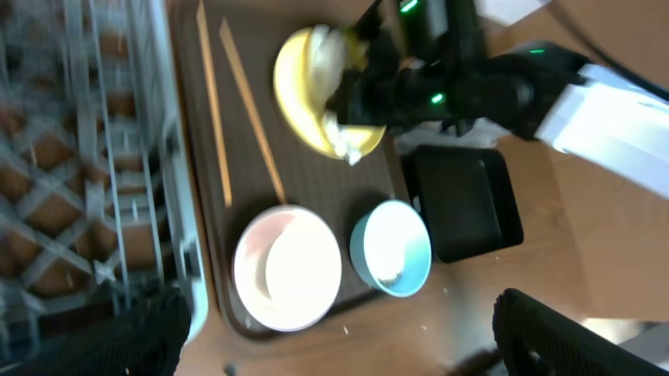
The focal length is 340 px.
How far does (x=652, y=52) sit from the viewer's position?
725 millimetres

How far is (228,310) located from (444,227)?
377 mm

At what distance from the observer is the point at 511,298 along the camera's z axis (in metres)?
0.088

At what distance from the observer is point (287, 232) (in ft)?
1.230

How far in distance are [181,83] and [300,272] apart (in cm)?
24.7

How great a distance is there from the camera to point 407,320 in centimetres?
48.3

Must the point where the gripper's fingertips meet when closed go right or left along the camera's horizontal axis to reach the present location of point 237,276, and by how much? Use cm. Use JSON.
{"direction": "left", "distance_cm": 9.1}

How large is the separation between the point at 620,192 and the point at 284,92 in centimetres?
82.1

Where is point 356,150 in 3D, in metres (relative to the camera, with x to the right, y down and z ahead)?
(0.029, -0.054, 0.485)

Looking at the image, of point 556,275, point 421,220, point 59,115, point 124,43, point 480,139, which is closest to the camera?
point 59,115

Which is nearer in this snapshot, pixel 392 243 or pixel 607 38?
pixel 392 243

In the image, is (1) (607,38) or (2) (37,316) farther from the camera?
(1) (607,38)

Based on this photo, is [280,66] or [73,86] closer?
[73,86]

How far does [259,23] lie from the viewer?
448 mm

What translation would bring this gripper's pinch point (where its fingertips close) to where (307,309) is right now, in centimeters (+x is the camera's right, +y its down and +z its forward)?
(-2.9, 9.3, 26.1)

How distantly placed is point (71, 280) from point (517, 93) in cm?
37.9

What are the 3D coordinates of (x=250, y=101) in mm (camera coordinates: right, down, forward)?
(-105, -107, 414)

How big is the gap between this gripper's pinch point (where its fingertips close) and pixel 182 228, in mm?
192

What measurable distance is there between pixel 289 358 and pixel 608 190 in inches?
33.36

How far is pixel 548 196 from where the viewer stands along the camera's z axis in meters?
0.840

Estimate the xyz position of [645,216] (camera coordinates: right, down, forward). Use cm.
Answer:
(69.5, 6.2, 75.5)

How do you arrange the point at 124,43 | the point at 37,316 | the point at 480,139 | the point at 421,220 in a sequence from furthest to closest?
1. the point at 480,139
2. the point at 421,220
3. the point at 124,43
4. the point at 37,316

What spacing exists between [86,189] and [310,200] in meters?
0.232

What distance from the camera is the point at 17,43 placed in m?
0.286

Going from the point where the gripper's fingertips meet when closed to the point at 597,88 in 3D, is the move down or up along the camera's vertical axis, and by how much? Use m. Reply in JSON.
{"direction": "up", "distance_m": 0.103}

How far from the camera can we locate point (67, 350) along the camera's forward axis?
6.0cm

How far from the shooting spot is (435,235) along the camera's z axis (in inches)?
21.81
